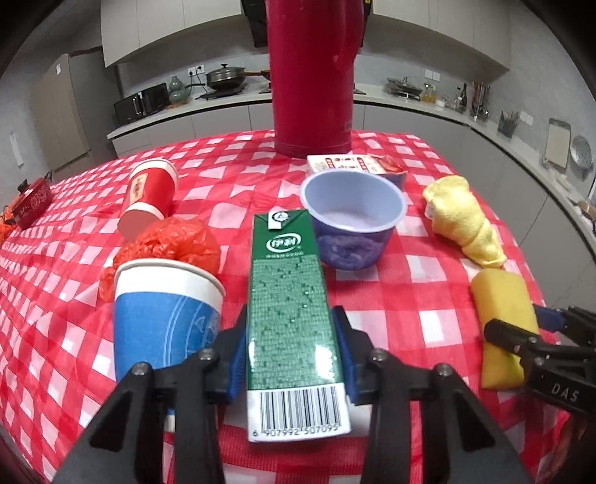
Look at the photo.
point (459, 212) camera depth: 166 millimeters
extra camera distance the purple bowl at (352, 216) compared to the crumpled red plastic bag at (171, 246): 65 millimeters
farther from camera (the blue paper cup at (164, 317) vs the red paper cup at (149, 194)): the red paper cup
deeper object, the tall red thermos at (313, 75) vs the red checked table at (410, 268): the tall red thermos
